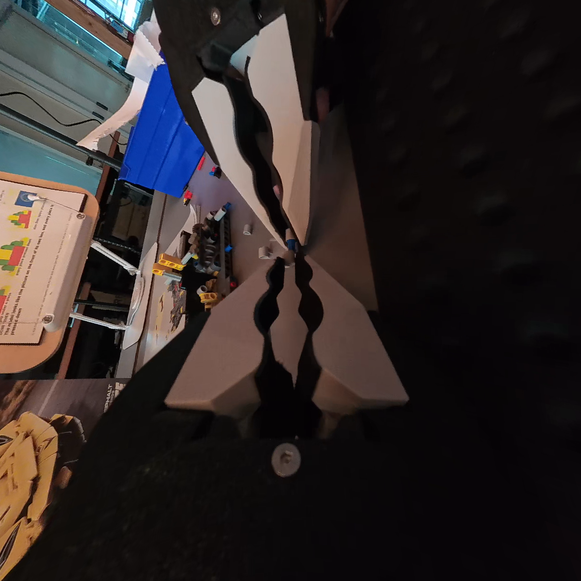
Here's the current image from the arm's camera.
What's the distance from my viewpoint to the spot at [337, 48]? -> 17.4 cm
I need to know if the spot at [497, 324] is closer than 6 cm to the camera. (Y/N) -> N
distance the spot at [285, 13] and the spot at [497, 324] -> 14.6 cm
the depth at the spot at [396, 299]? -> 10.0 cm
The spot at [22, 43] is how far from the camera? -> 364.5 cm
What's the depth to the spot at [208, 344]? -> 8.1 cm
